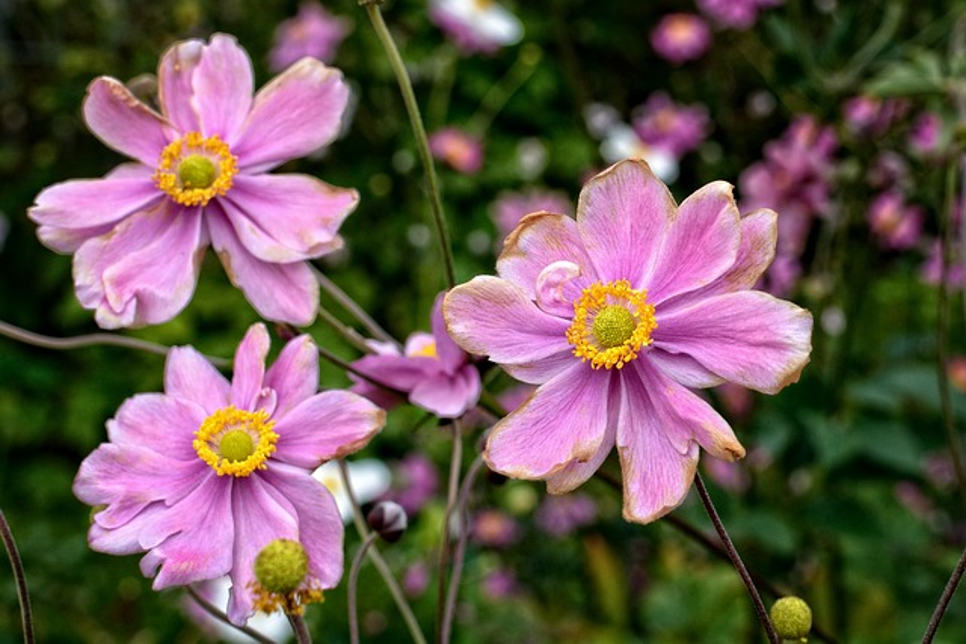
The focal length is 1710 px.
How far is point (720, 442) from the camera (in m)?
0.294
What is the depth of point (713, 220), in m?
0.299
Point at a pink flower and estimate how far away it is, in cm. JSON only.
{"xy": [628, 335], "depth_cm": 30.2}
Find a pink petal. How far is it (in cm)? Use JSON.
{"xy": [741, 338], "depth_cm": 29.6}
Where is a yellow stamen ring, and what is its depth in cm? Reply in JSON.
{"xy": [610, 325], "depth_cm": 30.1}
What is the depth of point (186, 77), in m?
0.354
